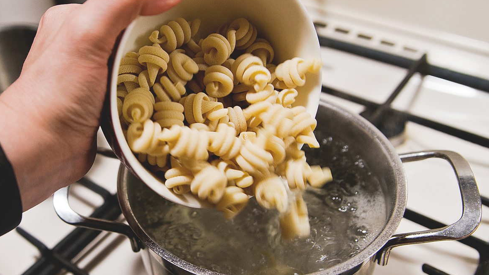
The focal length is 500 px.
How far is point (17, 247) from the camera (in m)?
0.335
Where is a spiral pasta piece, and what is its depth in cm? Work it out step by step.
Position in the image: (175, 34)
Opposite edges: (152, 42), (200, 23)
Apparent size = √((200 - 152)² + (42 - 23)²) = 52 px
Real size ≈ 2.6 cm
Distance from the camera = focal length × real size / apparent size = 500 × 2.6 / 52 = 25.0 cm
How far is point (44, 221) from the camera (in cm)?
35.0
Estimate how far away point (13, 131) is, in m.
0.240
